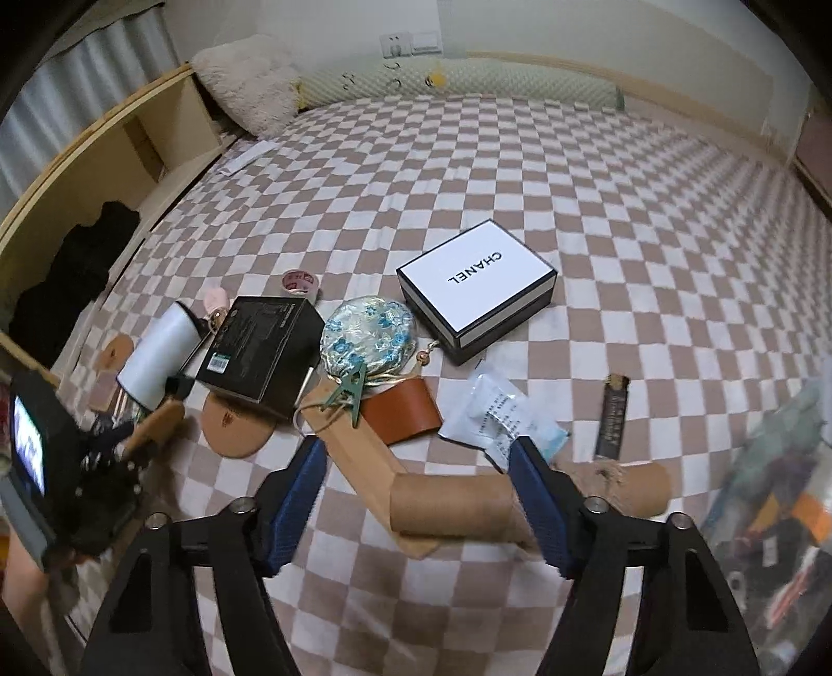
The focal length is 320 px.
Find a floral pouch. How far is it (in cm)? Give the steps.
Location: (367, 338)
Endpoints: (321, 338), (416, 338)
Apparent size = 416 - 321 = 95 px
True size ≈ 8.9 cm
Distance = focal length × true size / apparent size = 320 × 8.9 / 95 = 30.0 cm
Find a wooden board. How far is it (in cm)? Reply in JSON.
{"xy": [364, 458], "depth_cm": 24.3}
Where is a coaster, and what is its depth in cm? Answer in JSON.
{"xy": [156, 424], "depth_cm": 22.6}
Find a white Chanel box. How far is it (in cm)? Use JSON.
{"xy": [476, 286], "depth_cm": 26.3}
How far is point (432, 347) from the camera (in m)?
0.29
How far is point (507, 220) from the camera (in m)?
0.36
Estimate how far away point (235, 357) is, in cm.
25.4
